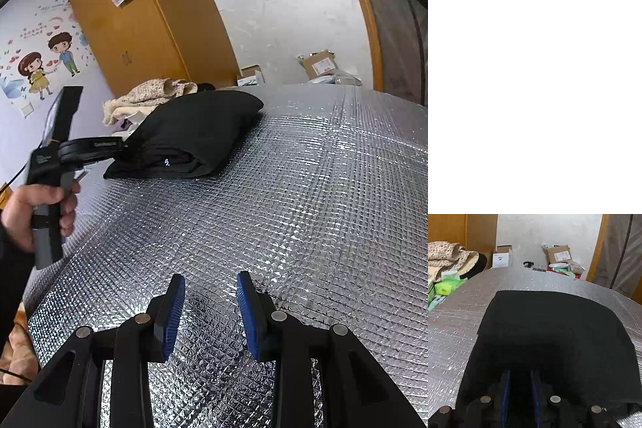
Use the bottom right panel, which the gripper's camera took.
Query: Give me the depth of the point at (465, 356).
Result: 5.8 in
Query: Please tell me whether the silver quilted mat at (433, 349) or the point at (544, 224) is farther from the camera.
Result: the point at (544, 224)
Query: Relative to the camera, is the point at (447, 308) nearer than the point at (523, 356)?
Result: no
Query: What's the distance to the point at (501, 410) from the camera position?
Result: 2.5 in
Query: How do the point at (447, 400) and the point at (546, 242) compare, which is closer to the camera?
Result: the point at (447, 400)
Query: Distance from the silver quilted mat at (433, 349) to the point at (465, 356)?
Result: 2.1 in
